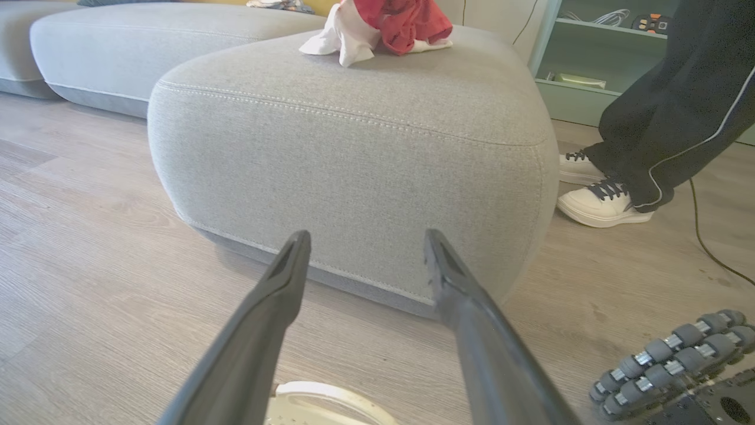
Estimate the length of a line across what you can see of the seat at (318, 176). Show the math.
Real size ≈ 53.9 cm
Edges: (162, 184), (557, 166)
Size in the image = sqrt((557 - 162)^2 + (184 - 166)^2) = 395 px
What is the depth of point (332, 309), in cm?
49.7
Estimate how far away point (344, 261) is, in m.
0.396
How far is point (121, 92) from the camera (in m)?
0.937
